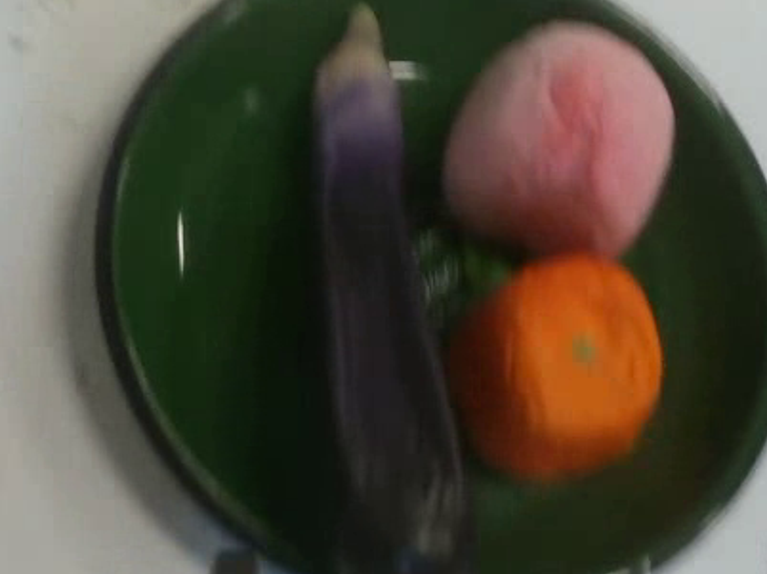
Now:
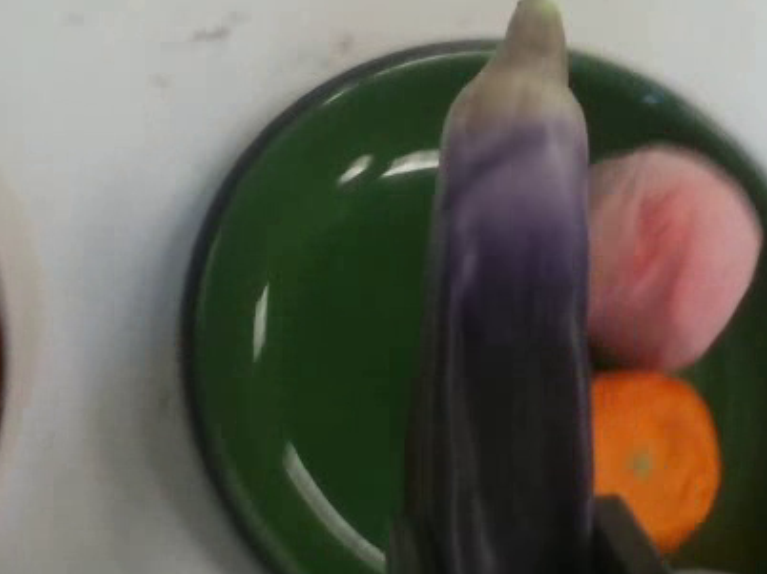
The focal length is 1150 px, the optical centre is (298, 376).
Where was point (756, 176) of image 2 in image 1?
[648, 50]
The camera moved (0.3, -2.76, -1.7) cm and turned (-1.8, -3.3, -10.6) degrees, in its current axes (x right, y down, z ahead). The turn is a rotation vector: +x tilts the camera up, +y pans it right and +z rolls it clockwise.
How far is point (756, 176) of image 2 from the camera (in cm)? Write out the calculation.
Same point in image 1: (648, 50)
Lens distortion: small
Without the rotation = (648, 50) rotated by (1.8, 3.3, 10.6) degrees = (784, 82)
Shift in y = 82 - 176 = -94 px
Pixels from centre = 82 - 376 = -294 px
Depth = (focal length * move down - pixels from centre * move ahead) / shift = (1150 * (-2.76) - (-294) * (-1.7)) / (-94) = (-3174 - 499.8) / (-94) = -3673.8 / (-94) = 39.1 cm
